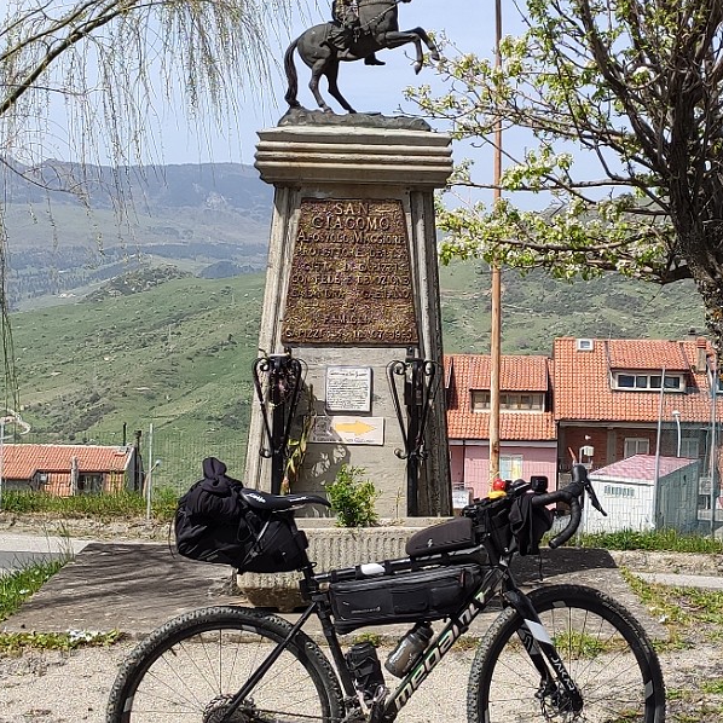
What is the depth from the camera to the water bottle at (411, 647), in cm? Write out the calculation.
Edges: (429, 623), (390, 674)
Actual span across the line of sight ≈ 22.9 cm
Apparent span = sqrt((429 - 390)^2 + (674 - 623)^2) = 64 px
Focal length ≈ 1350 px
Distance = focal length * actual span / apparent span = 1350 * 22.9 / 64 = 483.0 cm
